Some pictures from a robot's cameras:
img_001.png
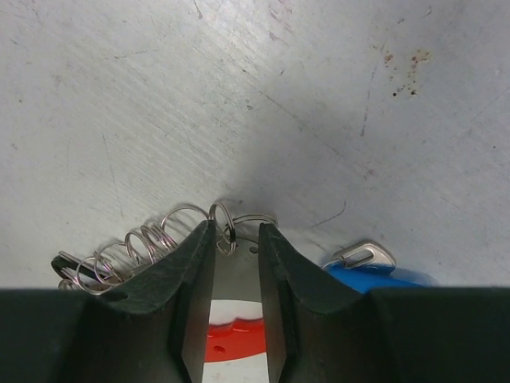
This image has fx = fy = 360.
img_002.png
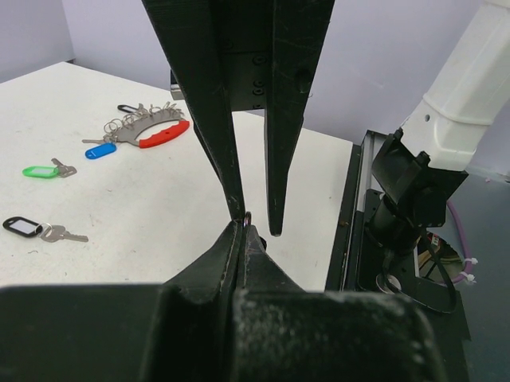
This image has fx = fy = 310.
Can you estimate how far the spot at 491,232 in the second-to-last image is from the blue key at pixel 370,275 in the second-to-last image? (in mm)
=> 48
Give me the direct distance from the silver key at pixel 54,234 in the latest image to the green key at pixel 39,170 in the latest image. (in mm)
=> 129
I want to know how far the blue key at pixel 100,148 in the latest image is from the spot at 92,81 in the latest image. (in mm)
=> 271
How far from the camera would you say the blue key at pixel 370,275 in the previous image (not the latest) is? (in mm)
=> 157
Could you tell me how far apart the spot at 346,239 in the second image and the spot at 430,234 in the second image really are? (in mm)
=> 136
